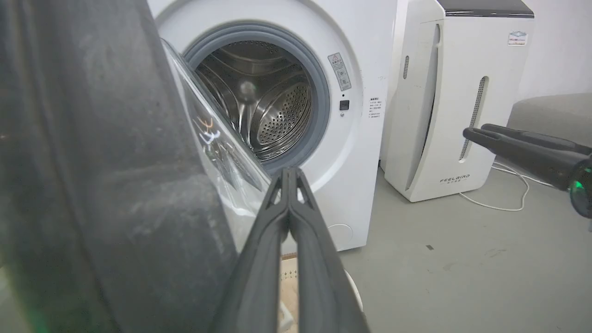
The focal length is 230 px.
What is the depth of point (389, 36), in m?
0.45
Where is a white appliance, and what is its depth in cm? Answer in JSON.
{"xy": [453, 92], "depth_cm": 71.1}
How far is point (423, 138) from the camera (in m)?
0.82
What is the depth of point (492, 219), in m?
0.81
